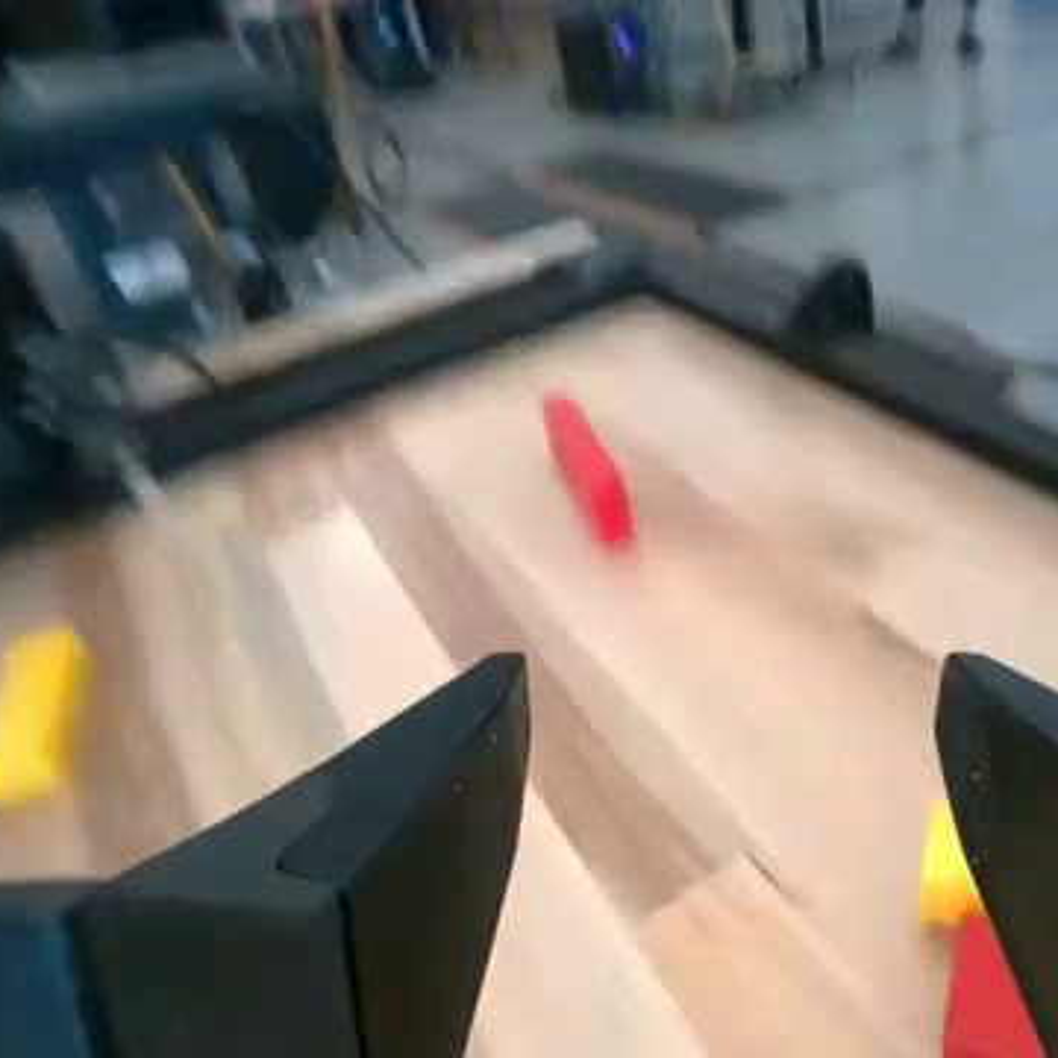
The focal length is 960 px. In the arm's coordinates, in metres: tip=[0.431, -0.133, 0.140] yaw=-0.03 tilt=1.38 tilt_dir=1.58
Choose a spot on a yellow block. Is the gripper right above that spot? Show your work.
Yellow block: at (27, 733)
Spot straight below the gripper: below the picture
Error right in the picture ~ -0.256 m
Error up in the picture ~ 0.165 m
Picture right, in the arm's axes = (cos(yaw), sin(yaw)) = (cos(-0.03), sin(-0.03)) = (1.000, -0.030)
Picture up, in the arm's axes = (-sin(yaw), cos(yaw)) = (0.030, 1.000)
Move = error right * picture right + error up * picture up = -0.256 * (1.000, -0.030) + 0.165 * (0.030, 1.000) = (-0.251, 0.173) m
New position = tip + move = (0.431, -0.133) + (-0.251, 0.173) = (0.180, 0.040) m
Length of the move = sqrt((-0.251)**2 + 0.173**2) = 0.305 m
Lined up (within 0.02 m)? 0.305 >= 0.02, so no
